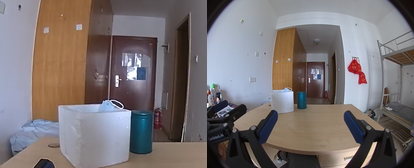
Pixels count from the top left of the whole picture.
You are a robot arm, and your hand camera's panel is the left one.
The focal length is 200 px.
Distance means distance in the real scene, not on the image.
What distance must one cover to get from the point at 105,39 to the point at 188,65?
1.50 metres

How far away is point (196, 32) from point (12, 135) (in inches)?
92.87

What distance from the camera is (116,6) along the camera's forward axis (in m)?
3.86

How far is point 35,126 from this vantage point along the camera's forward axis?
1.84 meters

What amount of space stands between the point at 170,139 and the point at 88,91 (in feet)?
6.39

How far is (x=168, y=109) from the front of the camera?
11.513 feet

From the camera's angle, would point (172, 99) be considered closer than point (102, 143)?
No

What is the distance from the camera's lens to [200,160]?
0.54m

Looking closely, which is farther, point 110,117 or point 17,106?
point 17,106

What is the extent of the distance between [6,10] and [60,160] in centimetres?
136.7

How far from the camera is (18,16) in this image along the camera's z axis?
1.60 metres

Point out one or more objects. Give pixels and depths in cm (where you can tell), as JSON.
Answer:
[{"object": "teal canister", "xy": [140, 132], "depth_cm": 64.1}, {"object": "light blue face mask", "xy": [110, 105]}, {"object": "white foam box", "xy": [94, 136], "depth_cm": 50.9}]

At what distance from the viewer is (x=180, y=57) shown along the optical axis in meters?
3.09

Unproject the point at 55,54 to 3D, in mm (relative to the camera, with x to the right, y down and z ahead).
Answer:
(-495, -303, 1967)

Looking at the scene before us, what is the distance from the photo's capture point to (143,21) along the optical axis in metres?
4.36

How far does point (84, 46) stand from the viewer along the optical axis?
193.6 centimetres

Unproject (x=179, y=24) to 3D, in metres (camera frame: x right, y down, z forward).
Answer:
(1.246, -1.040, 3.051)

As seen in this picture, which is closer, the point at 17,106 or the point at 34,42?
the point at 17,106
